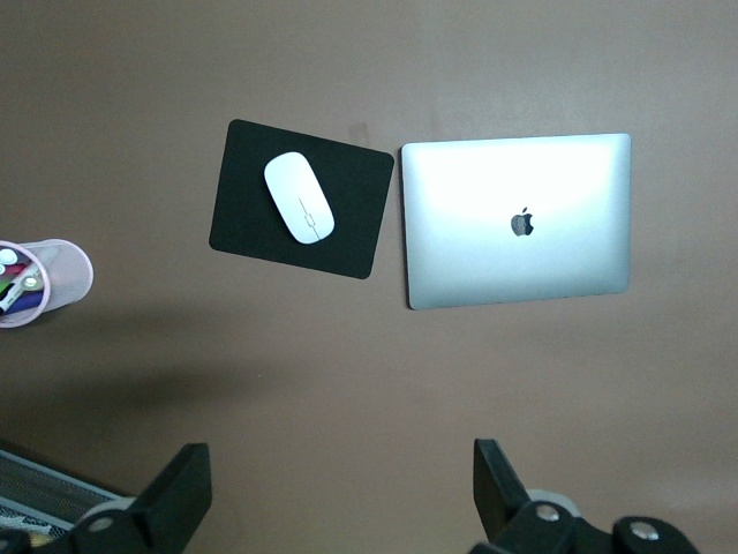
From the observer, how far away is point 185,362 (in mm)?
579

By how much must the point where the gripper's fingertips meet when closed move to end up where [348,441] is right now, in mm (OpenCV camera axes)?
(-22, 157, 448)

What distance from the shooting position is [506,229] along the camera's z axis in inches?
22.73

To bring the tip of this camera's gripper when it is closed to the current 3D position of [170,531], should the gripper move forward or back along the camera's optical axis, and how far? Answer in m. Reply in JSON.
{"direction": "back", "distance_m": 0.044}

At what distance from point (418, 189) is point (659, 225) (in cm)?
33.7

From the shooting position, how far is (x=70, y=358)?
0.566 meters

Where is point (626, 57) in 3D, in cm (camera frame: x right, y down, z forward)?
(32.5, -28.7, 56.6)

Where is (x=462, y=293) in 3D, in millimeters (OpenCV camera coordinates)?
(118, 15, 587)

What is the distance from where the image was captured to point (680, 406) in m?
0.645

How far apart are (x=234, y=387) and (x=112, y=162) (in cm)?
31.7

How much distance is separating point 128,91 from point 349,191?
287 millimetres

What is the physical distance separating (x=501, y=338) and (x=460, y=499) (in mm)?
242

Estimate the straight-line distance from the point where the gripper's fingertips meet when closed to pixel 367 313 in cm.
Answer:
42.5

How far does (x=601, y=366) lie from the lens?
626 mm

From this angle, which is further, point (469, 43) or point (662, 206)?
point (662, 206)

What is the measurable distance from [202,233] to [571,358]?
0.521m

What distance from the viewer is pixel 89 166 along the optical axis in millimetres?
535

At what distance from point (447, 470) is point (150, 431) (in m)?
0.409

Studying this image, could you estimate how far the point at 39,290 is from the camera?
46.7cm

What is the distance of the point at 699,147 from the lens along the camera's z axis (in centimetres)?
59.1

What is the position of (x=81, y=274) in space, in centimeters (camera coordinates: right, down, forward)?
(-35.2, -1.0, 53.5)

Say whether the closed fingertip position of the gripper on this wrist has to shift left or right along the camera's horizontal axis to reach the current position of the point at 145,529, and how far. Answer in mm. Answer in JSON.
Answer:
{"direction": "left", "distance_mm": 46}

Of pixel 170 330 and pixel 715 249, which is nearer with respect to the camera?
pixel 170 330

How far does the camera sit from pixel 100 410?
1.899 feet
